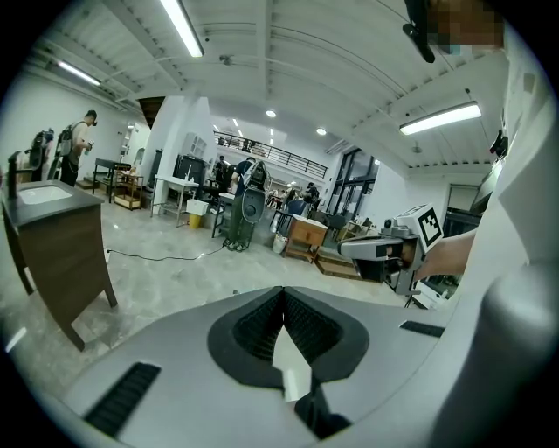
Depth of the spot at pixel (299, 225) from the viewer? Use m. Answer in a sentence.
I'd say 2.22 m.
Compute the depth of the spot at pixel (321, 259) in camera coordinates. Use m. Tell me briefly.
2.49 m.
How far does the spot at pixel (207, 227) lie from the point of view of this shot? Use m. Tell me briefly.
2.46 m.
